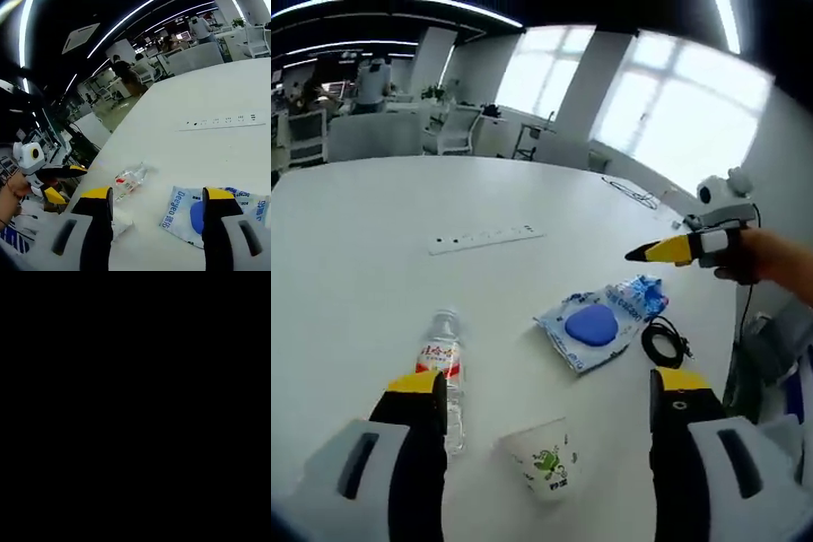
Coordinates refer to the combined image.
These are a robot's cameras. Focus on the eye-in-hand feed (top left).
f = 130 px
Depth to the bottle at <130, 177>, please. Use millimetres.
328 mm or so.
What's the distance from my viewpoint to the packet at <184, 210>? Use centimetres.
Around 21.8 cm.
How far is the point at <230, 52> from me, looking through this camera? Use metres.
I'd estimate 1.587 m.
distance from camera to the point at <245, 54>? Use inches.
Somewhere near 47.0 in.
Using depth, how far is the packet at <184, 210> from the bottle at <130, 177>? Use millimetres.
Close to 165 mm.
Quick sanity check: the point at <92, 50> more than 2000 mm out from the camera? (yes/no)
yes
